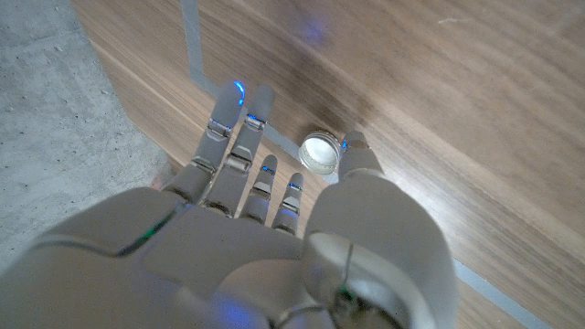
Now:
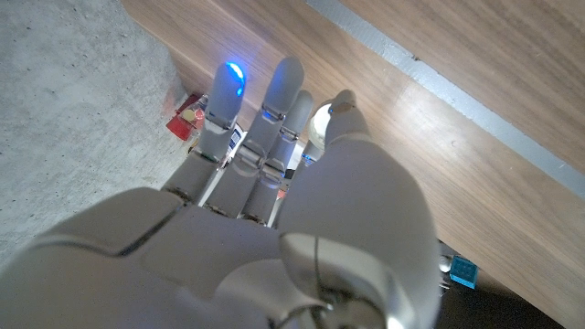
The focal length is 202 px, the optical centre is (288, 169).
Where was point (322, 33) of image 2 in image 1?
[294, 168]
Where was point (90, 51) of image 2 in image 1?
[80, 148]
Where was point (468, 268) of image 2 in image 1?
out of view
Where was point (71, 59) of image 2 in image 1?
[58, 156]
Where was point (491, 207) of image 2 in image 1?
out of view
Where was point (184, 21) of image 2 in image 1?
[175, 133]
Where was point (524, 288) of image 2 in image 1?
out of view
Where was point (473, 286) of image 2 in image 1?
out of view
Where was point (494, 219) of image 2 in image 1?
out of view
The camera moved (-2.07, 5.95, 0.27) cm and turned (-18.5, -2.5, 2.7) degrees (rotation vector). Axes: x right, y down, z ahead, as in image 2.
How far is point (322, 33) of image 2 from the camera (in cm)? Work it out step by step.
In image 1: (294, 168)
Lens distortion: small, but non-square pixels can throw off triangulation
Estimated depth ≈ 21.7 cm
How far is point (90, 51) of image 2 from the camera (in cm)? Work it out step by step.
In image 1: (80, 148)
Lens distortion: small, but non-square pixels can throw off triangulation
Estimated depth ≈ 38.6 cm
